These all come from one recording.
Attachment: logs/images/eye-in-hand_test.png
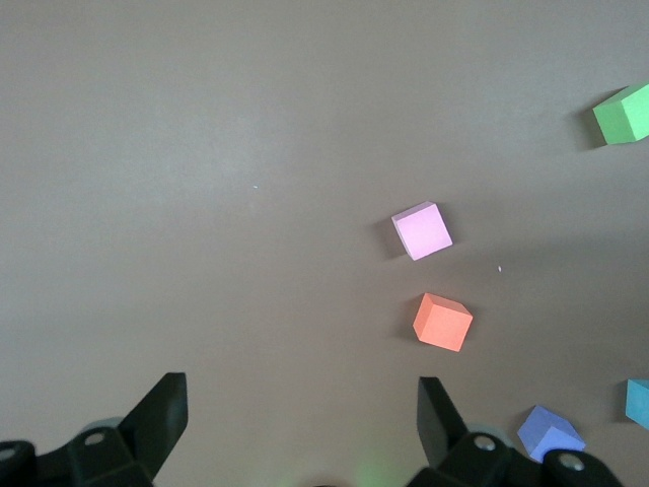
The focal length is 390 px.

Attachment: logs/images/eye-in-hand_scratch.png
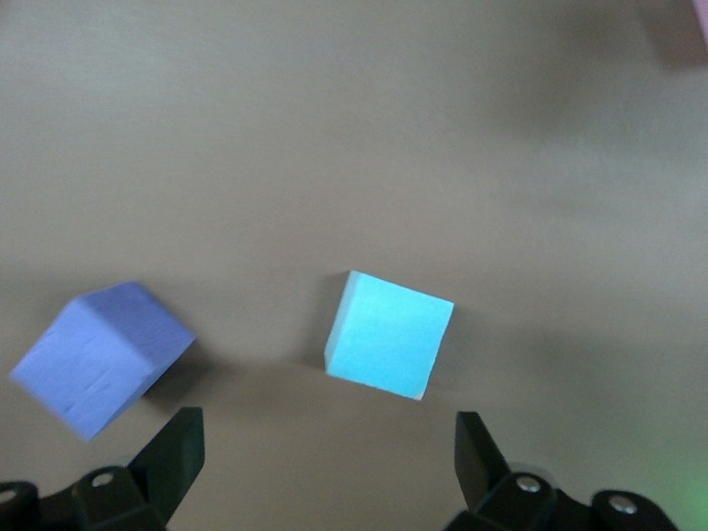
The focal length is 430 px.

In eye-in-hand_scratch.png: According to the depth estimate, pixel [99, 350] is 9.3 inches from the camera.
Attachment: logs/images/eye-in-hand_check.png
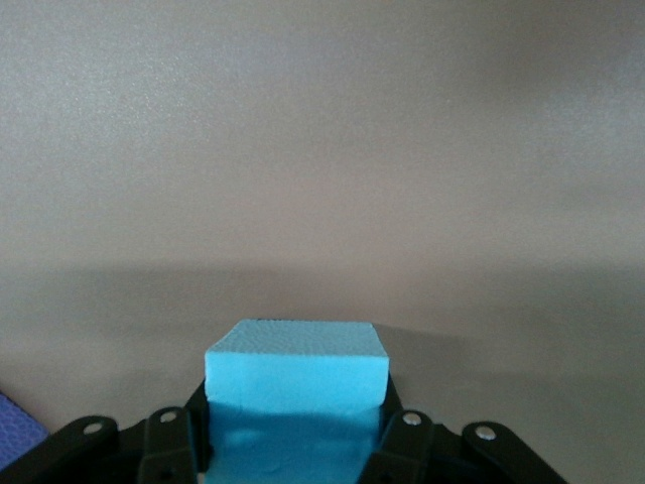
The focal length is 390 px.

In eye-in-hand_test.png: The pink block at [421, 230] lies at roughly 21.6 inches from the camera.
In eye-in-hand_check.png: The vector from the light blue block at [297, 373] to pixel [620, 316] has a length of 5.6 inches.
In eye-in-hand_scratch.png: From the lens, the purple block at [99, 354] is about 9.3 inches away.
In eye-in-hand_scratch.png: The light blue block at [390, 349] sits 9.5 inches from the camera.
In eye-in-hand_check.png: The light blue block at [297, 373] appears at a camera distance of 4.8 inches.
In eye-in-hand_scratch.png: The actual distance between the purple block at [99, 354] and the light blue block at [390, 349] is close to 6.4 inches.
